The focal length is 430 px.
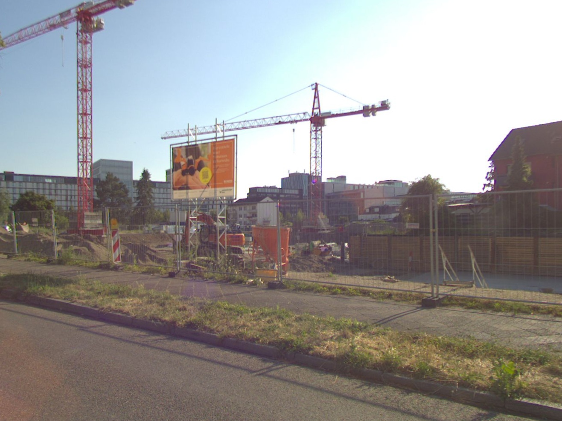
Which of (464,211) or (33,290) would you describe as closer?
(33,290)

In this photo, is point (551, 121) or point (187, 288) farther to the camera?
point (551, 121)

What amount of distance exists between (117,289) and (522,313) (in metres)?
7.58

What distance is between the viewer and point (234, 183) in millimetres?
14045

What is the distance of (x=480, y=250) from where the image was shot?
3977 cm

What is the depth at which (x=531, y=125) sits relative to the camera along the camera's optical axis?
58660 mm

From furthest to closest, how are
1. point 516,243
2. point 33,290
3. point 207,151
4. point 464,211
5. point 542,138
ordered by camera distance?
point 542,138 > point 464,211 > point 516,243 > point 207,151 > point 33,290

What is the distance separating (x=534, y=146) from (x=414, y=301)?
53.3 m

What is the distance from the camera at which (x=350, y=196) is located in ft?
29.2

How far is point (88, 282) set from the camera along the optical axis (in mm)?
10087

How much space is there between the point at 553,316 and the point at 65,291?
905cm

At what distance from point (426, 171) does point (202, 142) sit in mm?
33054

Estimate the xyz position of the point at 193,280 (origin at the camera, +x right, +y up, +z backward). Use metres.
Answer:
(-2.30, -1.77, -10.88)

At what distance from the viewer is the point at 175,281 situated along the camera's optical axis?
10650 millimetres

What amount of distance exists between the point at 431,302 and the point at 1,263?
1522 cm

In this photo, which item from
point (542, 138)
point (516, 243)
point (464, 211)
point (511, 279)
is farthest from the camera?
point (542, 138)

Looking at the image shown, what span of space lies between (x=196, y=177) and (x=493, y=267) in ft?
107

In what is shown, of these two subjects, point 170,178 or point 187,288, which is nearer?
point 187,288

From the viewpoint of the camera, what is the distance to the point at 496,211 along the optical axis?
44.6 metres

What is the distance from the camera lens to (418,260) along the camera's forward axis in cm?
4254

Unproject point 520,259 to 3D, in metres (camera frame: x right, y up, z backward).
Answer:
(19.90, -4.03, -38.21)

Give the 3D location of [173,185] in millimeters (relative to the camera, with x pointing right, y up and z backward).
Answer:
(-4061, 901, -15645)

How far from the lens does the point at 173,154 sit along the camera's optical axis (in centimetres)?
1560
